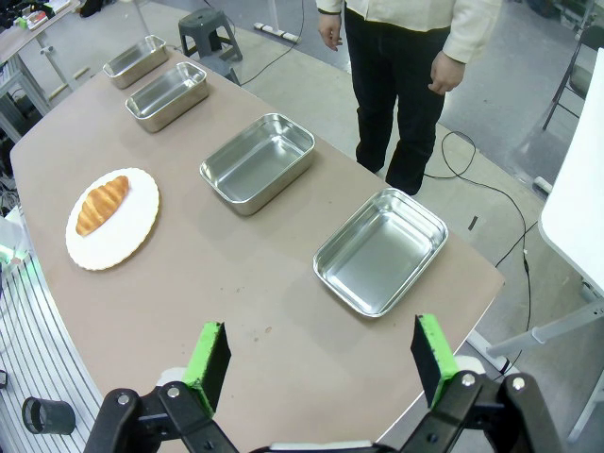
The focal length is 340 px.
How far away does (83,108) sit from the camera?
79.9cm

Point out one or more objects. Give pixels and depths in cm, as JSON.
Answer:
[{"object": "plate", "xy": [123, 236], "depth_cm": 57.2}]

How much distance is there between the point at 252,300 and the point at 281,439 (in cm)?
21.1

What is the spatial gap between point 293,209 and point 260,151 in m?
0.15

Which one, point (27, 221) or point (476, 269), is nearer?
point (476, 269)

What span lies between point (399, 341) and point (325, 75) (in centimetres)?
205.3

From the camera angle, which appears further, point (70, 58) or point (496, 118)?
point (70, 58)

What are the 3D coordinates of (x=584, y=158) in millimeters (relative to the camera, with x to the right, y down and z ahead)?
(659, -176, 585)

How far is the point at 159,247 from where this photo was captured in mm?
563

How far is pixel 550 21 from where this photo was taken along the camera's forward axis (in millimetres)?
2465

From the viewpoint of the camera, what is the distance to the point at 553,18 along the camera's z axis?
2.49m

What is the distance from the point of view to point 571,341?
1.17 metres

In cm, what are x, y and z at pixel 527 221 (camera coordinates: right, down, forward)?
(114.8, -6.1, 148.0)

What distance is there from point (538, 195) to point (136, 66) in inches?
75.52

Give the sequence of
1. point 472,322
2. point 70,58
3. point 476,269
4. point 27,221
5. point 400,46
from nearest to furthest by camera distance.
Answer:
point 472,322 → point 476,269 → point 27,221 → point 400,46 → point 70,58

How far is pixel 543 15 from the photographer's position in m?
2.45

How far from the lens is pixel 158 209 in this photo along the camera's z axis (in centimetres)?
60.0

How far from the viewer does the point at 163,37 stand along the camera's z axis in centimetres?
256.9
